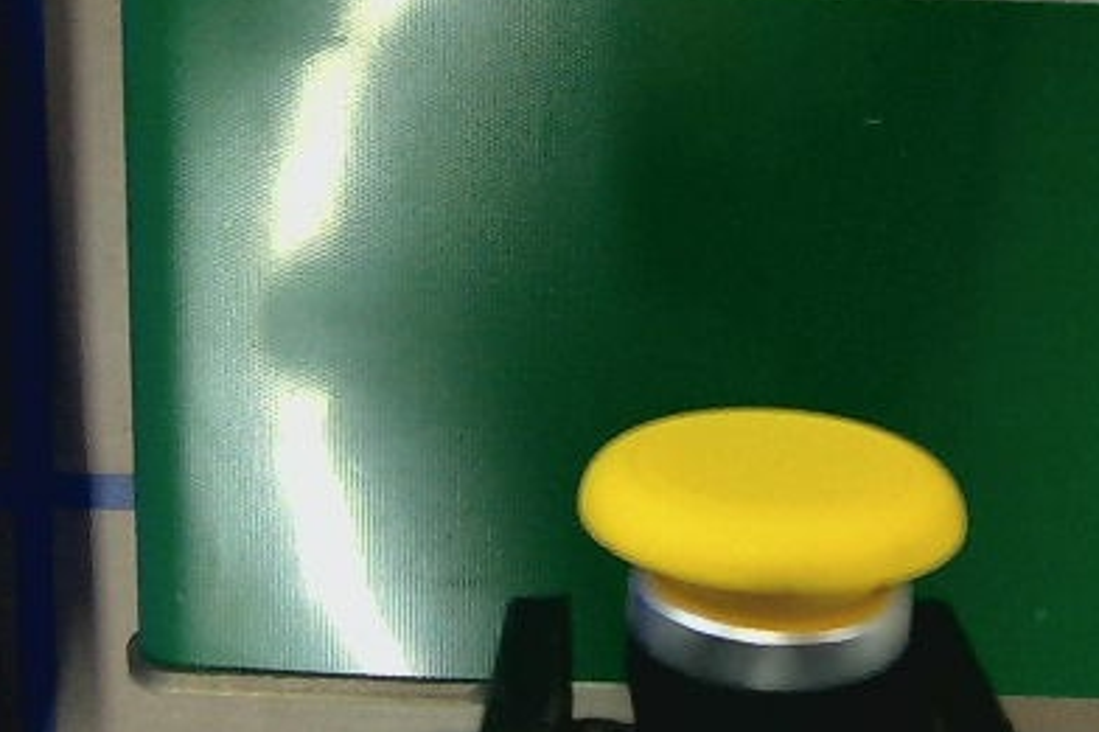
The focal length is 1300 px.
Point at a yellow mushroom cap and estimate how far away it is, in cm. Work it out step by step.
Pixel: (772, 511)
Opposite edges: (581, 516), (965, 516)
Apparent size = 965 − 581 = 384 px
Physical size ≈ 4.3 cm
Depth = focal length × physical size / apparent size = 1300 × 4.3 / 384 = 14.6 cm
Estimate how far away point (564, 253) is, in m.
0.268
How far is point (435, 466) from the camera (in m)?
0.275
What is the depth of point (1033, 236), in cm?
26.7
